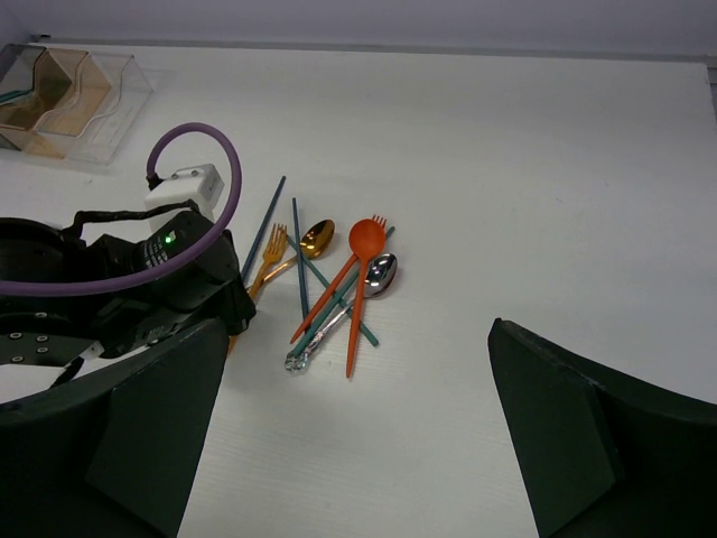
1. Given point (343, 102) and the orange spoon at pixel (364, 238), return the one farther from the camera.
point (343, 102)
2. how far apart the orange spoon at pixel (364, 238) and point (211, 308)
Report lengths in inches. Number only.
7.5
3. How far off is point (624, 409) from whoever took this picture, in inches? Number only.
2.8
